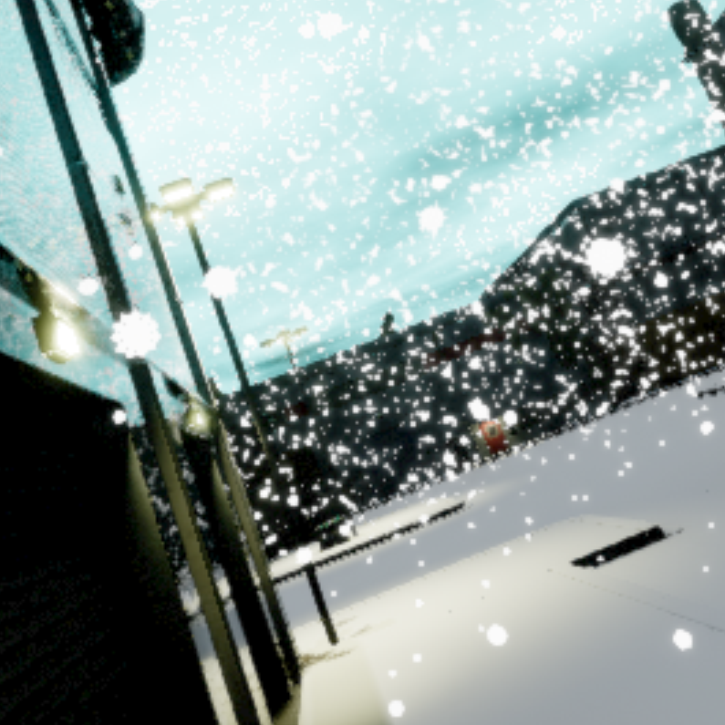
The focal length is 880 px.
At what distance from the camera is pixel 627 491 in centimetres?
2587

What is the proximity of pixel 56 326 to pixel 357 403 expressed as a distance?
201ft

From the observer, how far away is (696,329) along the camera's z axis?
229ft

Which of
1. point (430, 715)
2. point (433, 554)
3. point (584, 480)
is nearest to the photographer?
point (430, 715)

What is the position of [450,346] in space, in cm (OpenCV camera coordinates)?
(650, -183, 6809)

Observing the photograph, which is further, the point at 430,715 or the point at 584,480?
the point at 584,480

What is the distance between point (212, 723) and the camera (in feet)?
27.0

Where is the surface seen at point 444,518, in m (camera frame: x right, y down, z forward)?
(3.23, 5.96, 37.92)

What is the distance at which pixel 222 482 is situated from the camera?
1644 centimetres

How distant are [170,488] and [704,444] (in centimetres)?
2370

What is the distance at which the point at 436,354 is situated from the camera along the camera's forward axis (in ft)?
222

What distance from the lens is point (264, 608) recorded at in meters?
16.3

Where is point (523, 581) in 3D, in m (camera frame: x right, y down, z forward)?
(2.95, 3.87, 17.60)

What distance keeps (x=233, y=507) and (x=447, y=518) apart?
2171 centimetres

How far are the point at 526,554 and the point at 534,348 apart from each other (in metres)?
46.0

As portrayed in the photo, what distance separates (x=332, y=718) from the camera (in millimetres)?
13386

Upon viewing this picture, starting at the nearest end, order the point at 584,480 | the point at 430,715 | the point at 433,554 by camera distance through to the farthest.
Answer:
1. the point at 430,715
2. the point at 433,554
3. the point at 584,480

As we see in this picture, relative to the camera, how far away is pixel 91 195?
9.77 m

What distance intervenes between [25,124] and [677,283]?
68312mm

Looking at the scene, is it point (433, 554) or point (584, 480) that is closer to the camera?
point (433, 554)

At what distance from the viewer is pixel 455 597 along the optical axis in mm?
18637

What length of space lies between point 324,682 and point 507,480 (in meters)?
29.9
